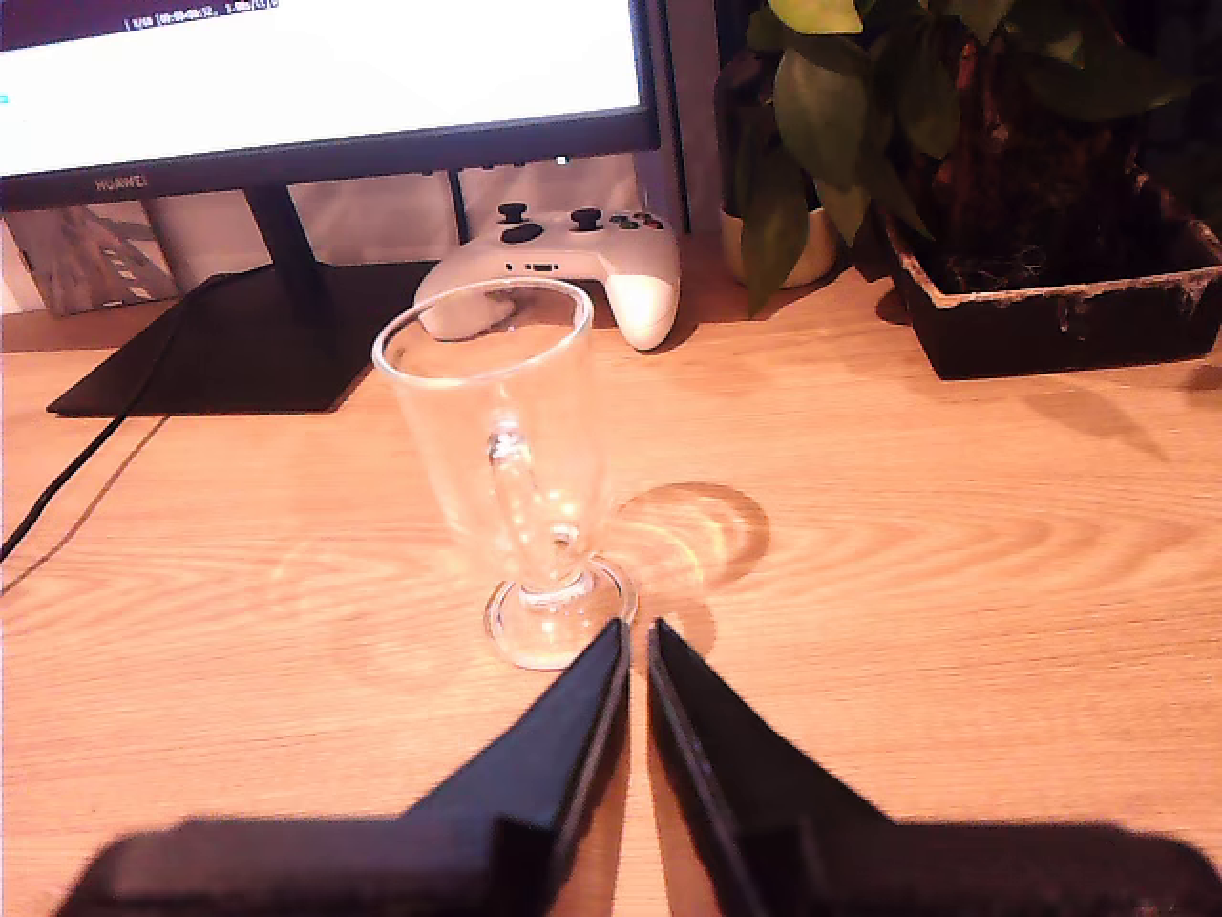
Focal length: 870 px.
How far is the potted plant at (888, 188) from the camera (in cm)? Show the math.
True size ~ 20.2 cm
Opposite edges: (734, 188), (1156, 188)
Size in the image = 1156 - 734 = 422 px
Distance = focal length * true size / size in the image = 870 * 20.2 / 422 = 41.6 cm
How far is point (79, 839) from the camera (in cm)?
26.3
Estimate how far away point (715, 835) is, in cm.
8.0
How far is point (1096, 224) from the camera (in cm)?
43.0
